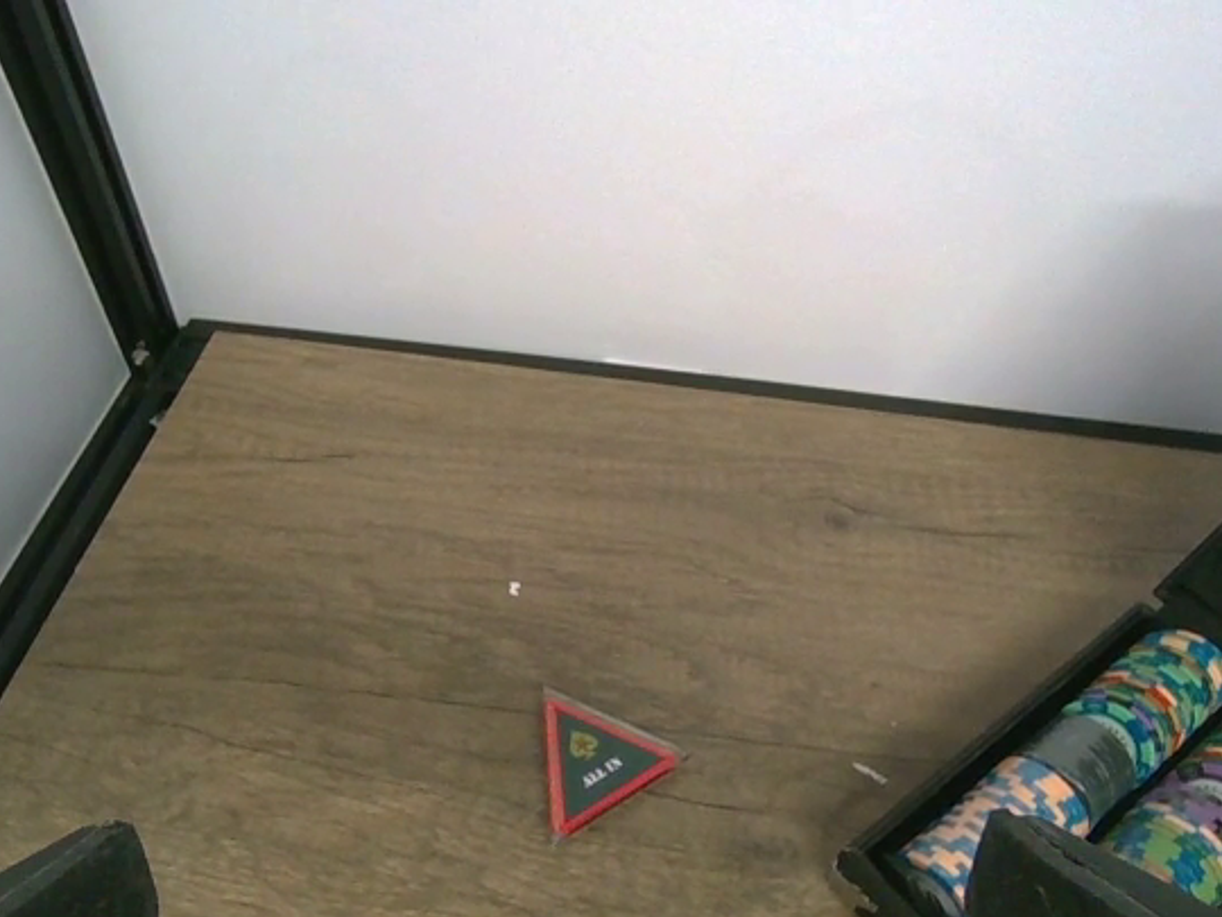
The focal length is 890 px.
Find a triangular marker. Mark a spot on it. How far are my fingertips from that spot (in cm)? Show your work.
Where the fingertips would meet: pixel (562, 874), depth ~ 9.5 cm
Triangular marker: pixel (605, 759), depth ~ 37.7 cm
Forward = object depth - fingertip depth = 37.7 - 9.5 = 28.2 cm
Right of the fingertips ~ 2.0 cm
Down from the fingertips ~ 5.4 cm
Distance = sqrt(forward**2 + right**2 + down**2) = sqrt(28.2**2 + 2.0**2 + 5.4**2) = 28.8 cm
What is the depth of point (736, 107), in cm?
43.8
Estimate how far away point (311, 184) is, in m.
0.500
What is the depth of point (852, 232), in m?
0.481
